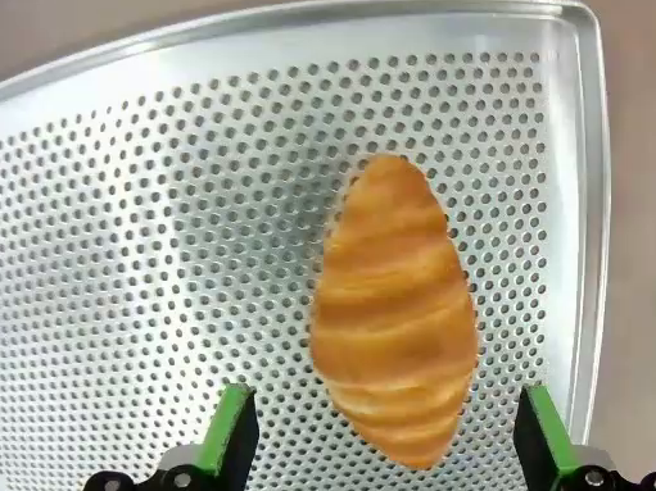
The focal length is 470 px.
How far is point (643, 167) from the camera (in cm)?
21.4
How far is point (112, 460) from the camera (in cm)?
21.4
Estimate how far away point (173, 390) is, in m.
0.21
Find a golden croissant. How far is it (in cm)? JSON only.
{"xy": [396, 318], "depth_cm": 16.7}
